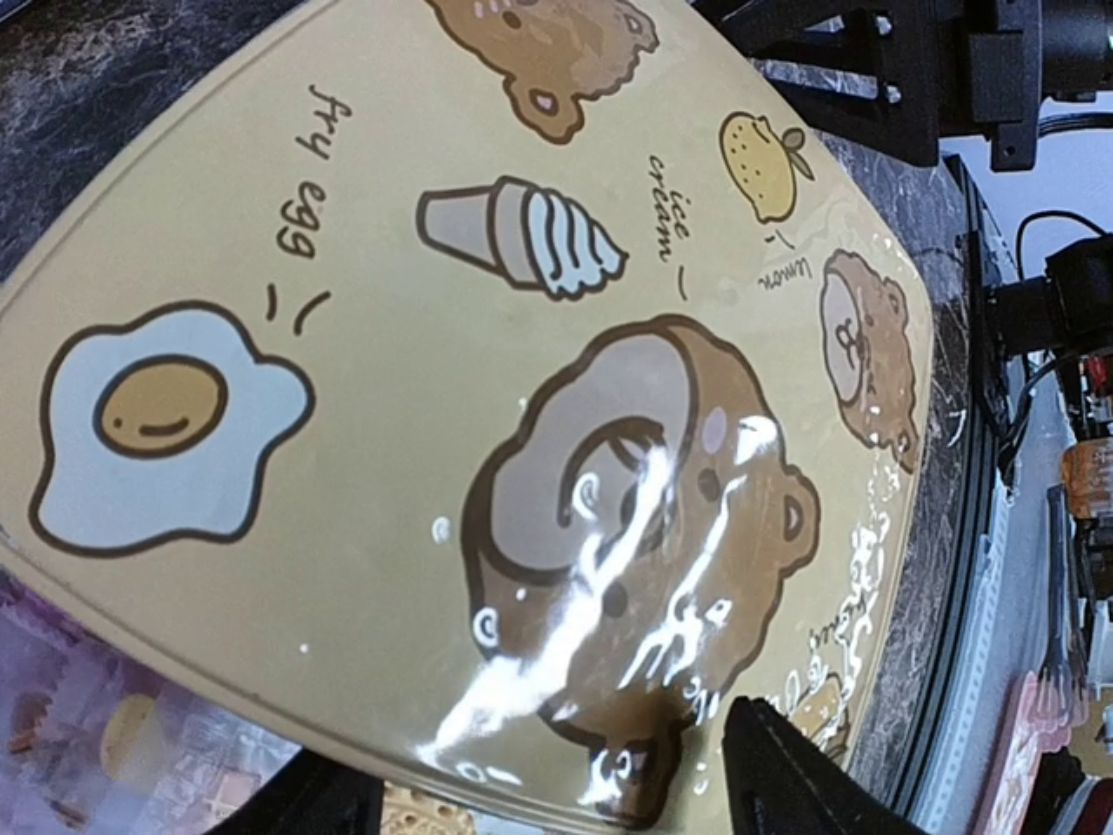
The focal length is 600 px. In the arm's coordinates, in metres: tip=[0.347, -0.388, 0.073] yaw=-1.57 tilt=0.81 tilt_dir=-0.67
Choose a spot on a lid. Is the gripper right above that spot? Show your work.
Lid: pixel (465, 378)
Spot straight below the gripper: (556, 736)
Offset right in the picture ≈ -0.018 m
Offset up in the picture ≈ 0.059 m
Picture right, in the arm's axes = (cos(yaw), sin(yaw)) = (cos(-1.57), sin(-1.57)) = (0.001, -1.000)
Picture up, in the arm's axes = (-sin(yaw), cos(yaw)) = (1.000, 0.001)
Move = offset right × picture right + offset up × picture up = -0.018 × (0.001, -1.000) + 0.059 × (1.000, 0.001) = (0.059, 0.018) m
Target = tip + move = (0.347, -0.388) + (0.059, 0.018) = (0.406, -0.370) m
Distance to move = √(0.059² + 0.018²) = 0.062 m
Lined up (within 0.02 m)? 0.062 ≥ 0.02, so no
